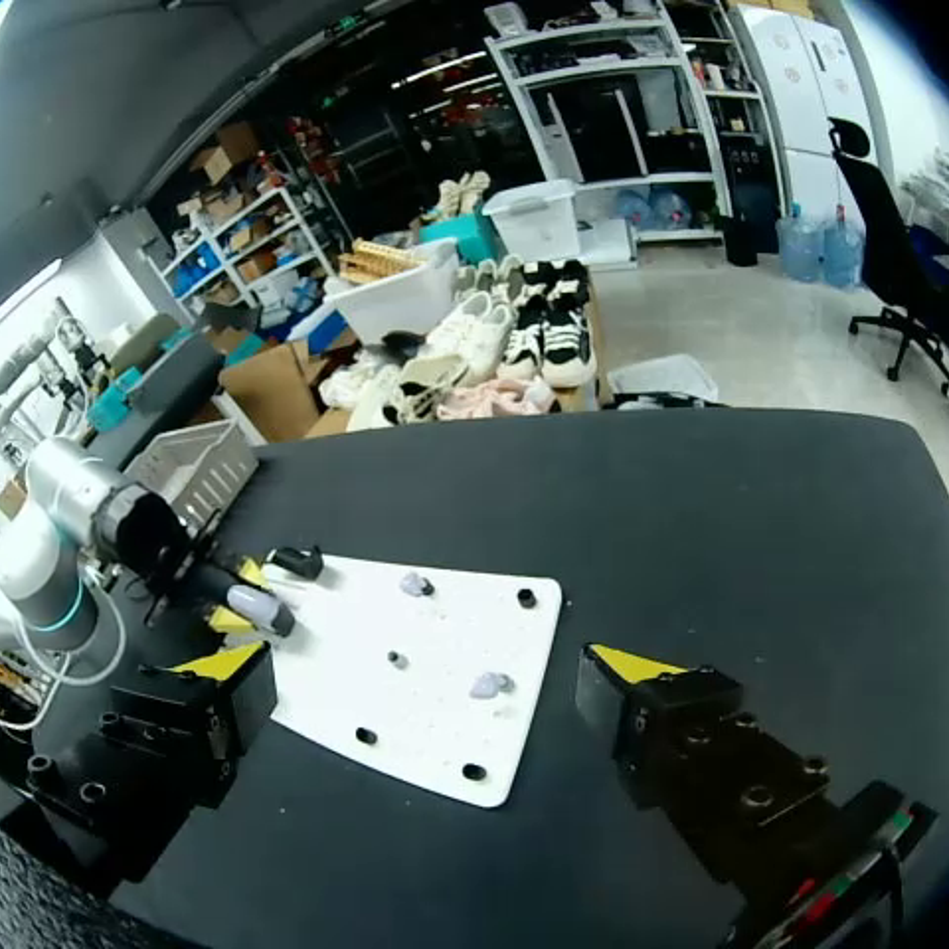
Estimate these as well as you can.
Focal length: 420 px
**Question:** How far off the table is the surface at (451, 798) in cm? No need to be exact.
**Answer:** 0 centimeters

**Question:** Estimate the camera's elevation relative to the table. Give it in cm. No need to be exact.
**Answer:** 26 centimeters

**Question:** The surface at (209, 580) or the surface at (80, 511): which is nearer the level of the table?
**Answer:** The surface at (209, 580)

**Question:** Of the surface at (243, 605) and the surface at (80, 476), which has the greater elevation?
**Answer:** The surface at (80, 476)

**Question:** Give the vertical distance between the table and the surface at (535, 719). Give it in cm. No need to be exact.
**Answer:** 0 centimeters

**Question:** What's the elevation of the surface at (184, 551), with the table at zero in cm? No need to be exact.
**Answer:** 9 centimeters

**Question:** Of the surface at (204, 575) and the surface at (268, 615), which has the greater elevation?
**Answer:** The surface at (204, 575)

